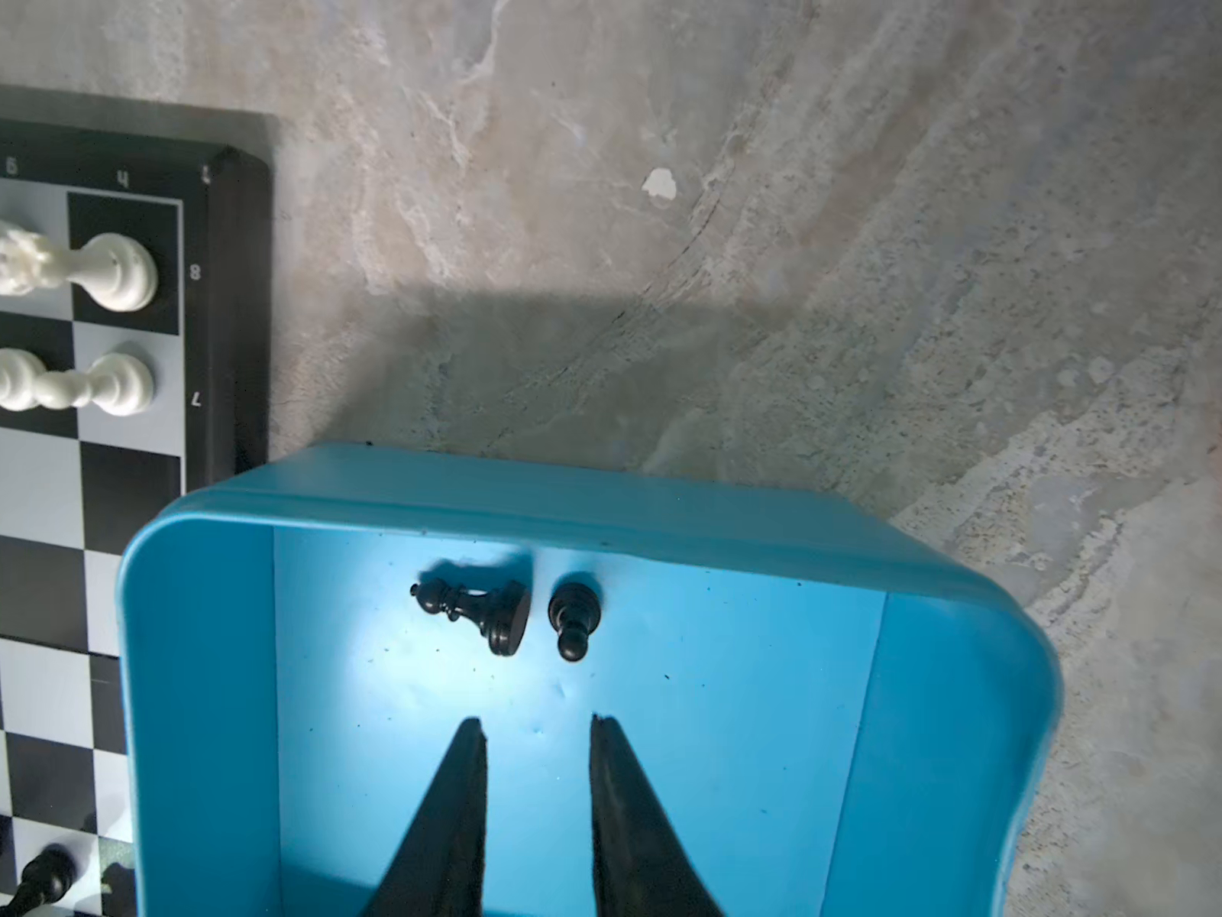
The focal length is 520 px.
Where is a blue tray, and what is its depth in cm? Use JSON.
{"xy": [828, 682], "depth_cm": 15.2}
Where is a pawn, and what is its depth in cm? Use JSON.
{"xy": [114, 383], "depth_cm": 13.3}
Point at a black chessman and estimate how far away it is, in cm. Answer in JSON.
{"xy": [49, 873], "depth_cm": 17.0}
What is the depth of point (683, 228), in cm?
13.8
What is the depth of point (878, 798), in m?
0.142
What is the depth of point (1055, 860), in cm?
15.7
